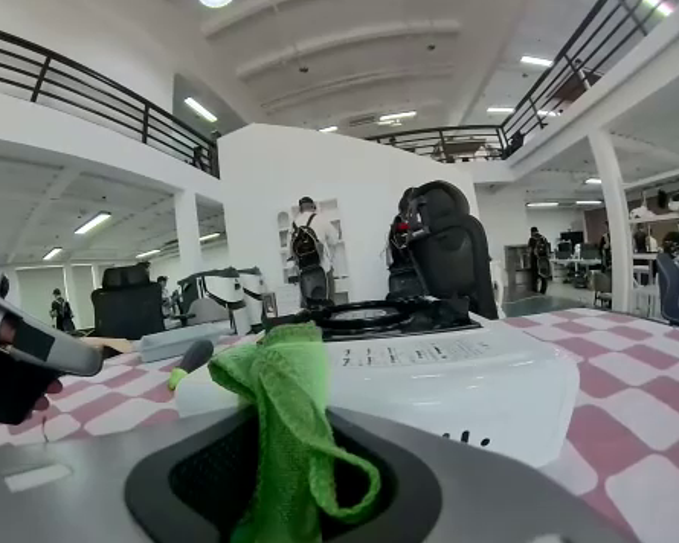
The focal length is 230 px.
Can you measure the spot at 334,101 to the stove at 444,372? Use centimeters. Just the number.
781.7
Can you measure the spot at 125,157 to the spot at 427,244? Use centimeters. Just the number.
319.3
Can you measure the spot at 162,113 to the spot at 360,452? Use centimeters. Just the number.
429.7
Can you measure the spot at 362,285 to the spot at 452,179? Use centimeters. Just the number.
208.2
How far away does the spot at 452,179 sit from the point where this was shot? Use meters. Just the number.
3.308
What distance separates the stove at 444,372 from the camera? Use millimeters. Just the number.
124
